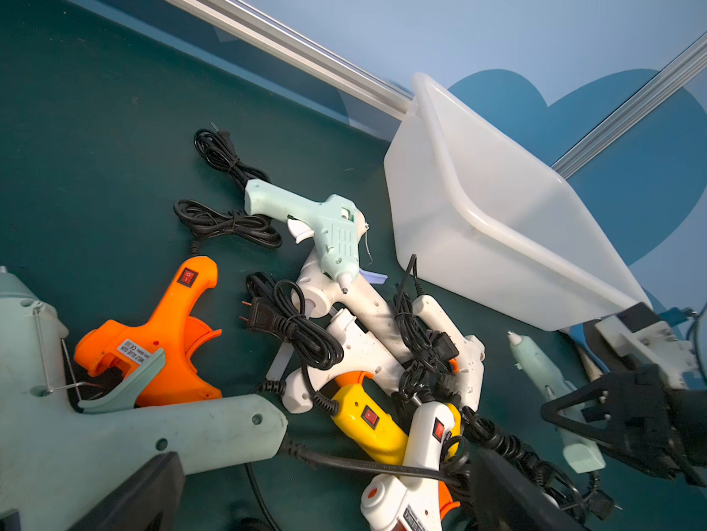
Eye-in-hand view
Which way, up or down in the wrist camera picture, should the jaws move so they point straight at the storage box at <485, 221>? Up.
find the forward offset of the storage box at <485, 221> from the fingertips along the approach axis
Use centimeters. 20.2 cm.
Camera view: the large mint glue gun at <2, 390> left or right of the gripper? Left.
